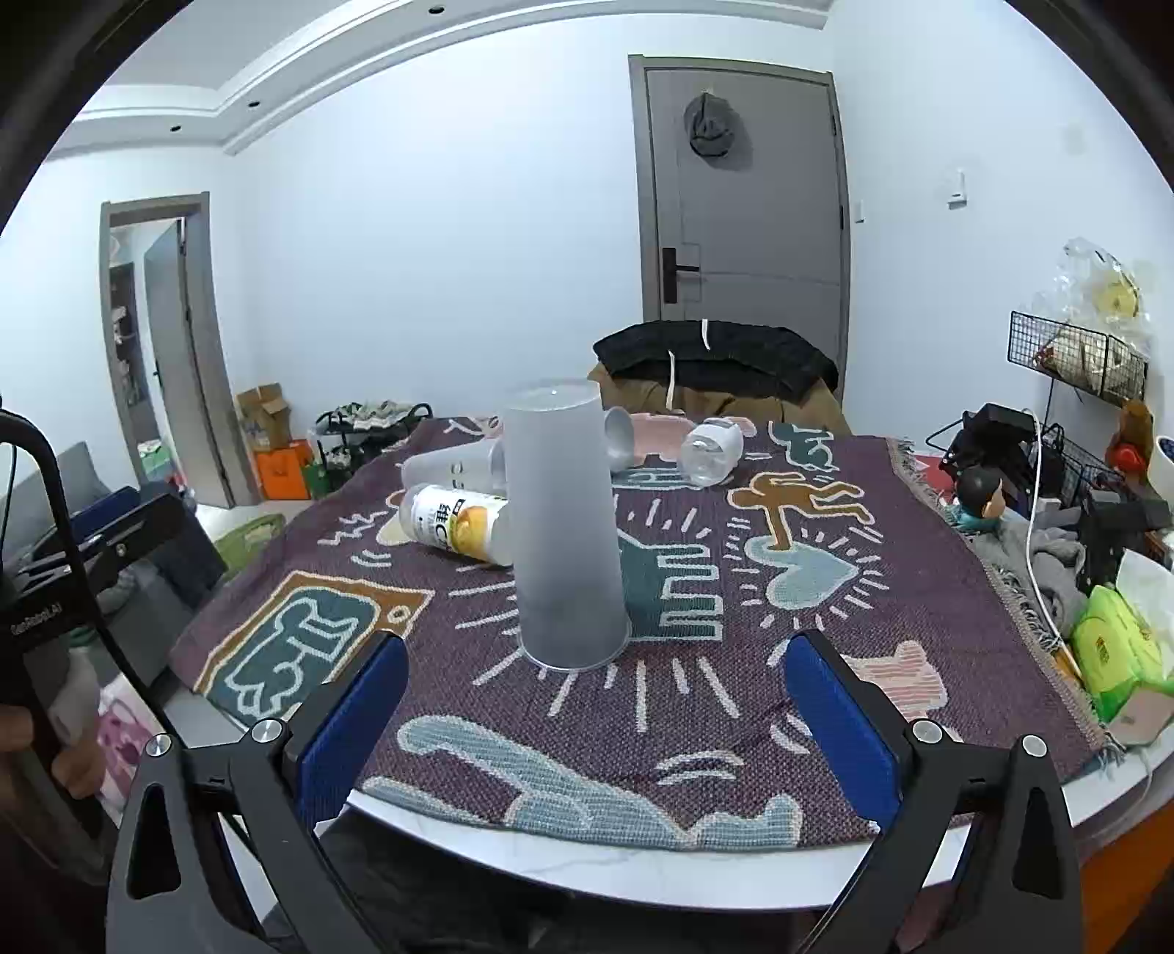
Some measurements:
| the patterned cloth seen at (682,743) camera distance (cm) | 24.1 |
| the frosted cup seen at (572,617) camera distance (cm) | 28.8 |
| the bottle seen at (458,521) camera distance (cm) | 39.8 |
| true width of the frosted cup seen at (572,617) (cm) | 6.4 |
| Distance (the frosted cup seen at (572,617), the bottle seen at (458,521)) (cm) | 16.5 |
